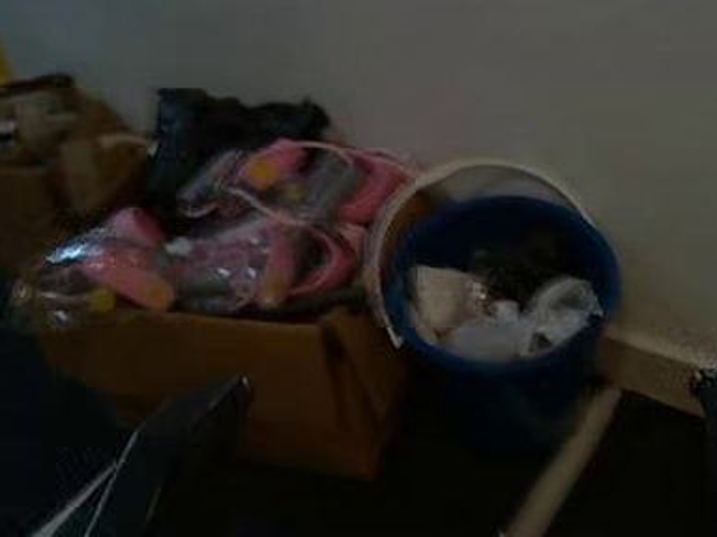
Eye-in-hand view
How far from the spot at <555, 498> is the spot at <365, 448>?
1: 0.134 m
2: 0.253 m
2

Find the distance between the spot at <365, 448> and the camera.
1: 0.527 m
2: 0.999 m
2

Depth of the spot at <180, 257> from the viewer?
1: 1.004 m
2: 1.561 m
1

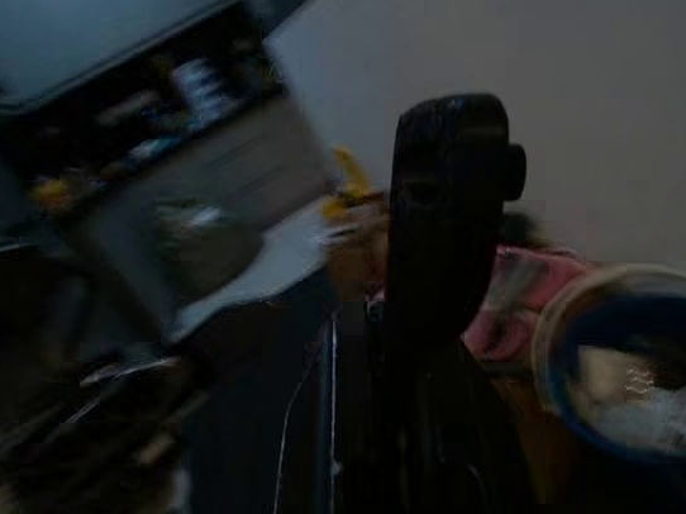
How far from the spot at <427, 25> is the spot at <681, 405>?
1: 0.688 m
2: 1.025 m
1

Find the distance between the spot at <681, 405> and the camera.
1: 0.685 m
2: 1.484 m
1

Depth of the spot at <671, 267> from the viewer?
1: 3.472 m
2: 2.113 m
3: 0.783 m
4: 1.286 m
3

